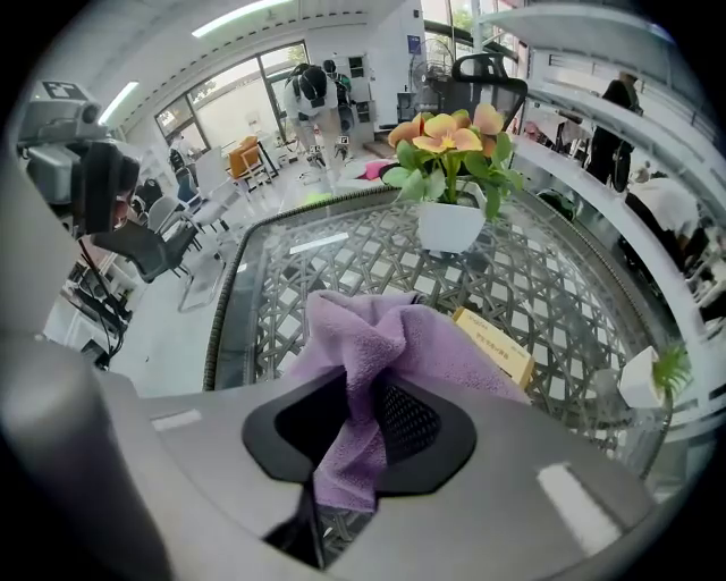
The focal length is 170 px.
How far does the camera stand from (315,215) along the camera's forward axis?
29.7cm

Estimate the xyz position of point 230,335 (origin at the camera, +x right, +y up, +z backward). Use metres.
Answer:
(-0.161, -0.062, -0.172)

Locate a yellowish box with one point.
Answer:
(496, 345)

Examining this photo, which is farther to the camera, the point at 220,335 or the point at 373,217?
the point at 373,217

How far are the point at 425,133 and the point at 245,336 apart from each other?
0.926 ft

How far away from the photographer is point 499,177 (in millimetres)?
111

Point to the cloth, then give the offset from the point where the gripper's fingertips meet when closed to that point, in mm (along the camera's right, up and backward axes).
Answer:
[385, 340], offset (19, 20, 9)

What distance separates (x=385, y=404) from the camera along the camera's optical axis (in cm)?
8.5

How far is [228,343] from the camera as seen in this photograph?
0.543 ft

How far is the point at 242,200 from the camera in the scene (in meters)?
2.18

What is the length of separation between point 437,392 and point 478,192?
0.20 meters

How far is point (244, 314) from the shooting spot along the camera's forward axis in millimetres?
189

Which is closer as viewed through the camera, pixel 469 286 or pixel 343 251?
pixel 469 286

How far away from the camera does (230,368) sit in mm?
149

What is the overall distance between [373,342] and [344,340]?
18 millimetres

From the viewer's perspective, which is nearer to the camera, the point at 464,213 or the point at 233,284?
the point at 464,213

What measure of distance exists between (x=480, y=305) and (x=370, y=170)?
1.74 meters

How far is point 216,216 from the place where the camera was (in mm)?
1157

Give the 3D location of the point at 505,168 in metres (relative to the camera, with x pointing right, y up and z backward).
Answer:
(0.129, 0.106, -0.111)
